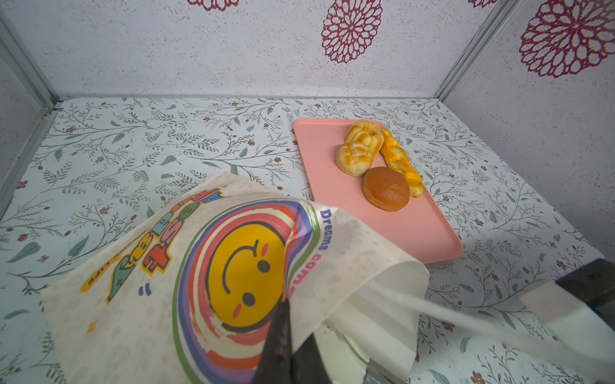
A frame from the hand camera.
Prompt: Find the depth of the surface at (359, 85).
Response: The depth is 0.717m.

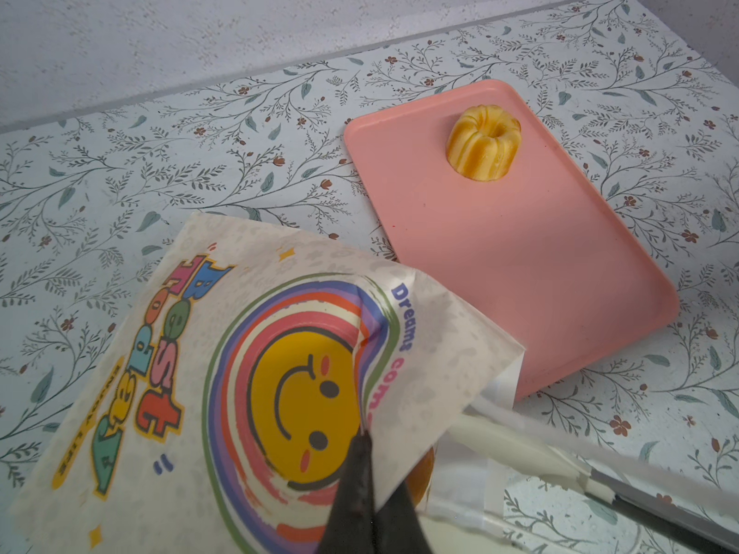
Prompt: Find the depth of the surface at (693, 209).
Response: The depth is 0.396m.

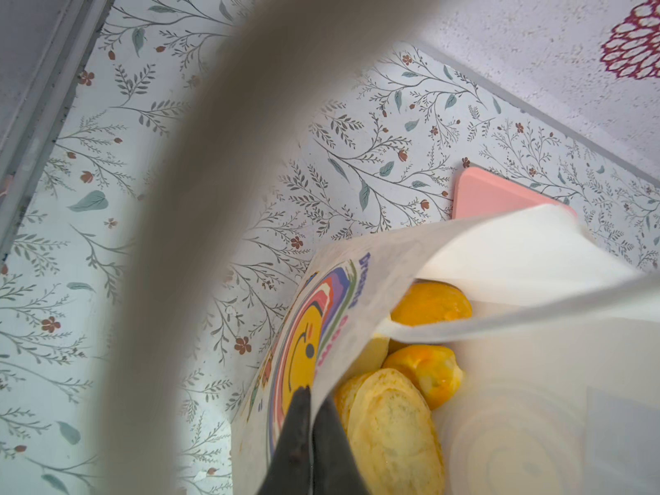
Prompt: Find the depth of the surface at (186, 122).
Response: The depth is 0.306m.

